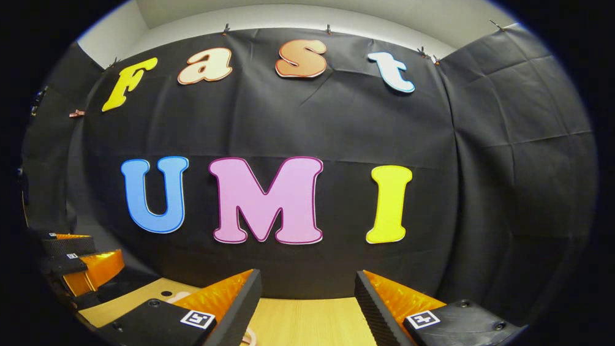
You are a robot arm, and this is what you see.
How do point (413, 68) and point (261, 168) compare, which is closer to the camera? Point (261, 168).
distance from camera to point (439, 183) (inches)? 26.2 inches.
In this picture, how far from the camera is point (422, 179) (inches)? 25.9 inches.
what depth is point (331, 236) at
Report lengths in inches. 23.9 inches.
